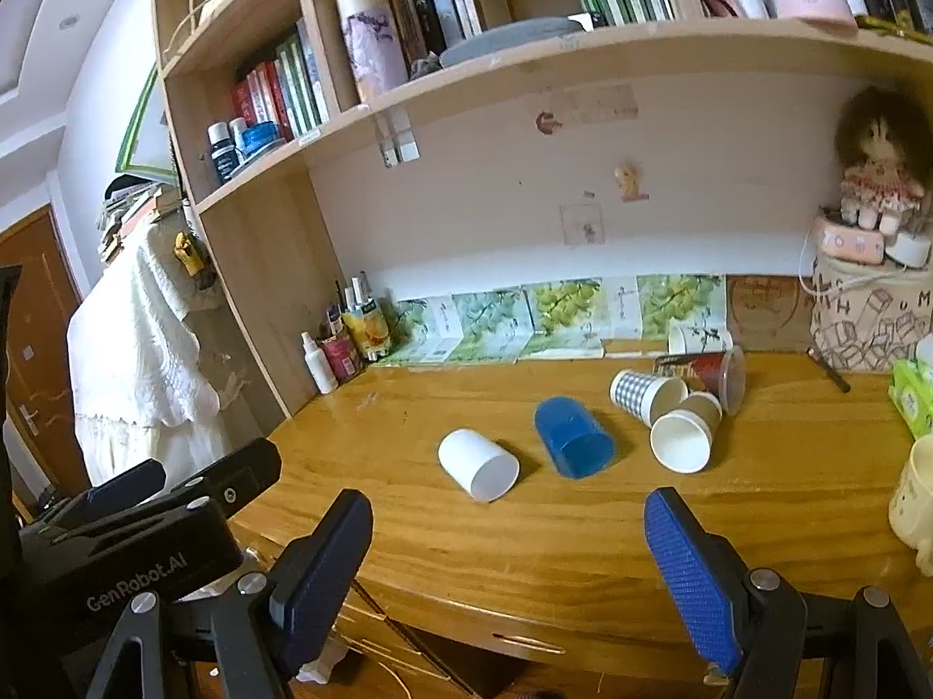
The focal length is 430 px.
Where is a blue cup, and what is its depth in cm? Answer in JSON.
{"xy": [573, 436], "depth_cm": 45.5}
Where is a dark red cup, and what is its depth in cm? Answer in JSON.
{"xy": [717, 371], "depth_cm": 46.8}
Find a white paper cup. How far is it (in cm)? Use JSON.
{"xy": [683, 438], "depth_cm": 43.0}
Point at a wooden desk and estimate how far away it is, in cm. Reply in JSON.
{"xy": [573, 535], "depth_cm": 41.2}
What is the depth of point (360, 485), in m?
0.55
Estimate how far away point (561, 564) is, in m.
0.39
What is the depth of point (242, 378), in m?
0.73
